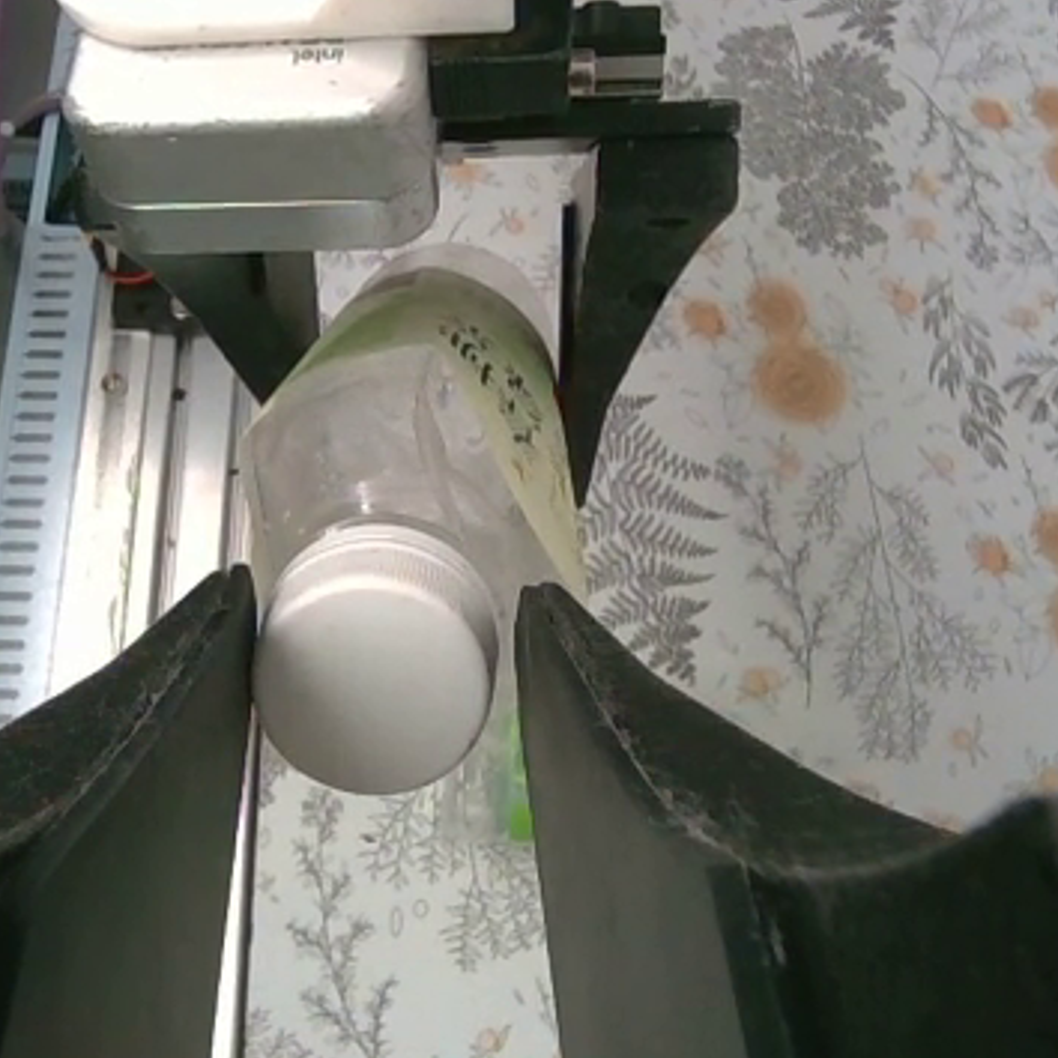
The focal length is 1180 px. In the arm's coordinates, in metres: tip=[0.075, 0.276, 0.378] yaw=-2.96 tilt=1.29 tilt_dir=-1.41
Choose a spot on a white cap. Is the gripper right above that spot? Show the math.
White cap: at (378, 667)
Spot straight below the gripper: (383, 603)
Gap right in the image ≈ -0.001 m
Gap up in the image ≈ -0.009 m
Image right, in the arm's axes = (cos(yaw), sin(yaw)) = (cos(-2.96), sin(-2.96)) = (-0.984, -0.181)
Image up, in the arm's axes = (-sin(yaw), cos(yaw)) = (0.181, -0.984)
Move = gap right * image right + gap up * image up = -0.001 * (-0.984, -0.181) + (-0.009) * (0.181, -0.984) = (-0.001, 0.009) m
Target = tip + move = (0.075, 0.276) + (-0.001, 0.009) = (0.074, 0.285) m
Distance to move = sqrt((-0.001)^2 + 0.009^2) = 0.009 m
Lined up (within 0.02 m)? 0.009 < 0.02, so yes
